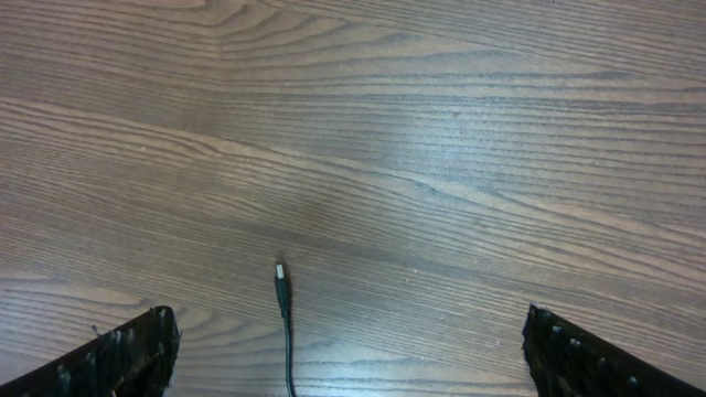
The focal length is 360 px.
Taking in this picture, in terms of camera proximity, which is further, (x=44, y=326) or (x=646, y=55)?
(x=44, y=326)

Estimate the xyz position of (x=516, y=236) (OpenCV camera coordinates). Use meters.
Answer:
(0.142, 0.033, 0.313)

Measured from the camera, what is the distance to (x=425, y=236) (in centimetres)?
31.7

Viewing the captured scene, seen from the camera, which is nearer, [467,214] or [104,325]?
[467,214]

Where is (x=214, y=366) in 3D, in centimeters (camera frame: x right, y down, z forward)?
(-13.1, 15.6, 33.3)

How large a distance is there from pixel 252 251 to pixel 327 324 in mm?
95

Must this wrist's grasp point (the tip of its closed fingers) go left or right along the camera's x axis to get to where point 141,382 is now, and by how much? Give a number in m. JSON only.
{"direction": "left", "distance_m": 0.048}

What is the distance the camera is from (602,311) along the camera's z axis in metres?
0.311

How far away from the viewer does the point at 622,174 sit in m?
0.306

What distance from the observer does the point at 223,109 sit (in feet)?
1.059

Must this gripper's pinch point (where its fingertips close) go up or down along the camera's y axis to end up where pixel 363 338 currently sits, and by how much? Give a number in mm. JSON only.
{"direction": "down", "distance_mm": 92}

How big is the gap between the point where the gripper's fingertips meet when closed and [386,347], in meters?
0.251

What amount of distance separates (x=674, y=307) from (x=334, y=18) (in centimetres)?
38.9

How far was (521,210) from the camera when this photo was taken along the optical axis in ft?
1.023

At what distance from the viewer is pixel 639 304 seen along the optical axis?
31.0 centimetres

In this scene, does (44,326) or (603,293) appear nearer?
(603,293)

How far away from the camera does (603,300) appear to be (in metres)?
0.311

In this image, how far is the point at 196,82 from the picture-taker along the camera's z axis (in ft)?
1.060

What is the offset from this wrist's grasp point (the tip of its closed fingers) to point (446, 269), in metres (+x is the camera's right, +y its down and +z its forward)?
(0.082, 0.028, 0.222)

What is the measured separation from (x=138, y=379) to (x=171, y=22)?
33.6cm

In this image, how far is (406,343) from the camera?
1.057 feet

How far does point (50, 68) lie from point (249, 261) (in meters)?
0.259

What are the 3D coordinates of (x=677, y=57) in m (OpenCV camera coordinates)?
(0.273, -0.120, 0.300)

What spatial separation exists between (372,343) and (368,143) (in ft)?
0.589

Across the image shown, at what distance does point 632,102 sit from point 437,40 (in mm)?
175
